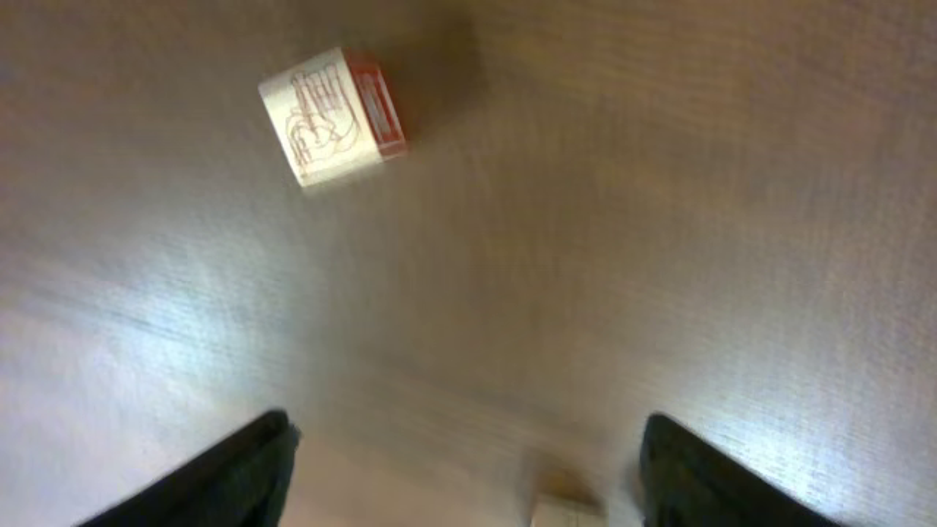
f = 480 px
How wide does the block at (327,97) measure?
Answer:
38 mm
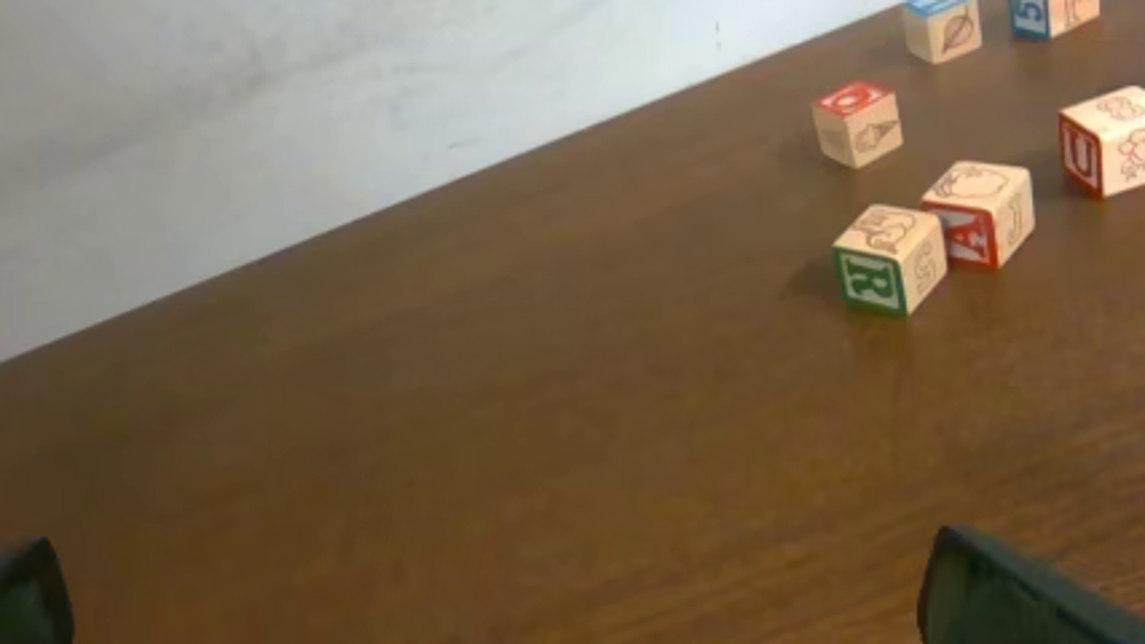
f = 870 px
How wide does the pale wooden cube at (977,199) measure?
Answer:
43 mm
